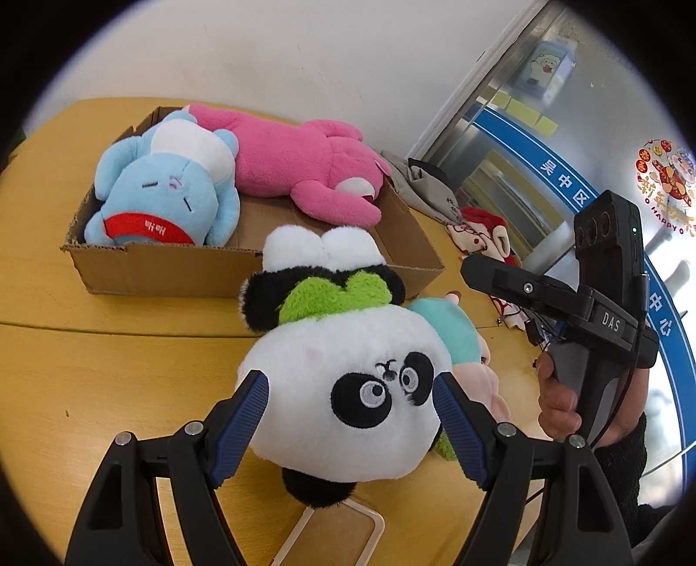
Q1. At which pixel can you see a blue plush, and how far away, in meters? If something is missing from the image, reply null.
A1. (161, 200), 0.167 m

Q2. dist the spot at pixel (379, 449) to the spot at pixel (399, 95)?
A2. 1.039 m

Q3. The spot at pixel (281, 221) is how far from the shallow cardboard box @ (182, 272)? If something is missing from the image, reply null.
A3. 0.201 m

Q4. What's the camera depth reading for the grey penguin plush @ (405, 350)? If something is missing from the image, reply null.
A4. null

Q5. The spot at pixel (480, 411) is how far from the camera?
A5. 0.082 m

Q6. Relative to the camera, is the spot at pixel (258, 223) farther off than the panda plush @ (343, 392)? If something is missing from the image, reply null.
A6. yes

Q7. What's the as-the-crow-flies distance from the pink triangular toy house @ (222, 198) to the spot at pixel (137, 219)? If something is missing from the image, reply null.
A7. null

